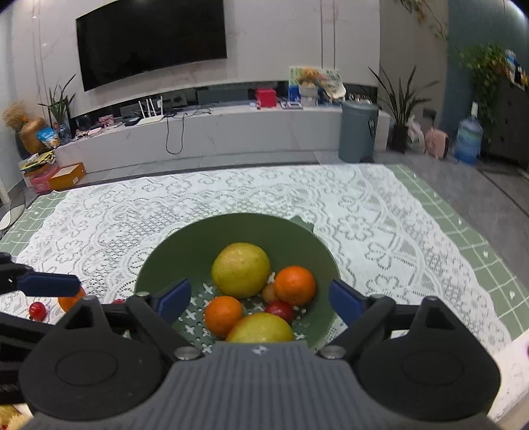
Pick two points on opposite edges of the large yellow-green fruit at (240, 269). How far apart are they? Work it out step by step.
Real size ≈ 6.5 cm
Edge pixels: (213, 262), (268, 278)
Size in the image = sqrt((268 - 213)^2 + (278 - 262)^2) = 57 px
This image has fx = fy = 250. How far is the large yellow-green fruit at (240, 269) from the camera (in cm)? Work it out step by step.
Depth = focal length * real size / size in the image = 250 * 6.5 / 57 = 28.5 cm
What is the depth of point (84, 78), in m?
1.390
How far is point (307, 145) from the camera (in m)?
1.729
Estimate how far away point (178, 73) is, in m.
1.572
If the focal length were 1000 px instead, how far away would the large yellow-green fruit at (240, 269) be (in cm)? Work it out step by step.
Depth = focal length * real size / size in the image = 1000 * 6.5 / 57 = 114.0 cm
